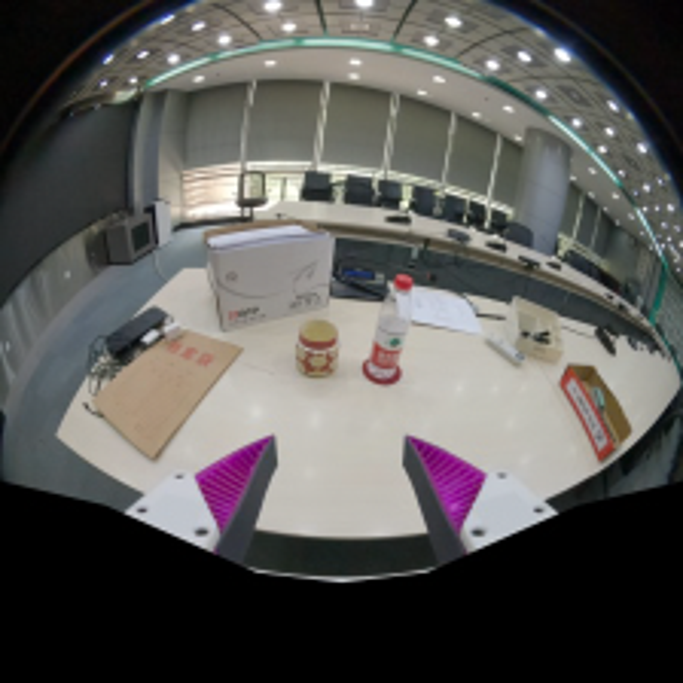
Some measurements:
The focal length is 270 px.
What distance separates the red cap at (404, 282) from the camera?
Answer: About 450 mm.
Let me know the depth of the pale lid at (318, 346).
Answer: About 511 mm.
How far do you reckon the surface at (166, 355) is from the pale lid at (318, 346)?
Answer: About 380 mm.
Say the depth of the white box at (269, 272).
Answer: About 609 mm.
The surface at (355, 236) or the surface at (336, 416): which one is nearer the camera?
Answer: The surface at (336, 416).
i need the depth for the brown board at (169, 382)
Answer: About 475 mm.
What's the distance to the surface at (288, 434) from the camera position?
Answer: About 437 mm.
